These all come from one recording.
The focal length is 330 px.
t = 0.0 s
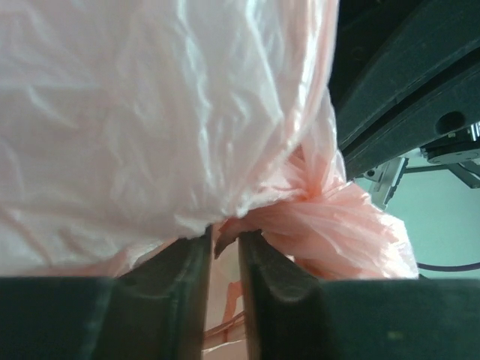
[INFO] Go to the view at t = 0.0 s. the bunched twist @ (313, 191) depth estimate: 0.123 m
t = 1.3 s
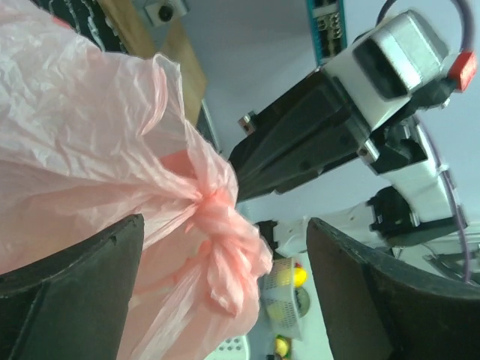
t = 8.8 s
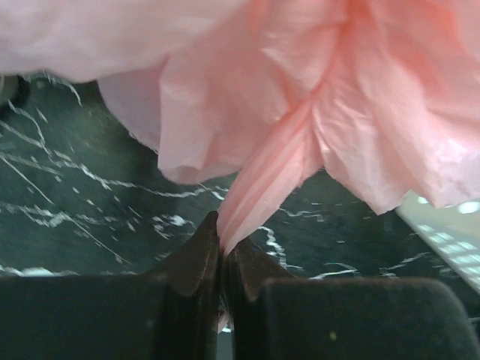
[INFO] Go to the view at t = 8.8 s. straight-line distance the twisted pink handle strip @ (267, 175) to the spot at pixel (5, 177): 0.150 m
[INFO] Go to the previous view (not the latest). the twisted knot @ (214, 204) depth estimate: 0.179 m
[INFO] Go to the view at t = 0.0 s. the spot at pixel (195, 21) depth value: 0.099 m
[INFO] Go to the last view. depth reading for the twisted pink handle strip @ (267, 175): 0.112 m
